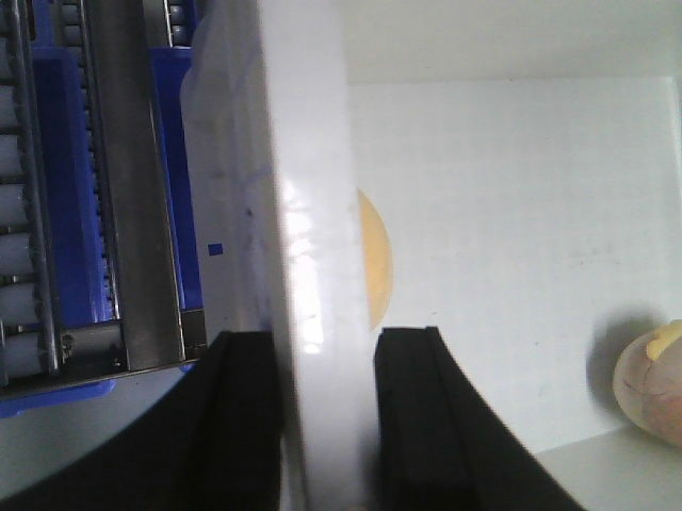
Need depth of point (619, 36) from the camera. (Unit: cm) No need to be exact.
Approximately 30cm.
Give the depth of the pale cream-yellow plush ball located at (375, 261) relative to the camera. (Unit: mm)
Approximately 262mm.
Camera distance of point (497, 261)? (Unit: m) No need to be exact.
Approximately 0.35m.
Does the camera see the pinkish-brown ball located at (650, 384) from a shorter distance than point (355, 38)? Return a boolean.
False
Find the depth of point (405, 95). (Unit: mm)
Approximately 331mm.
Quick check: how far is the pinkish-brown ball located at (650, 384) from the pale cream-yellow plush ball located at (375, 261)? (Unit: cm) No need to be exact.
Approximately 19cm.
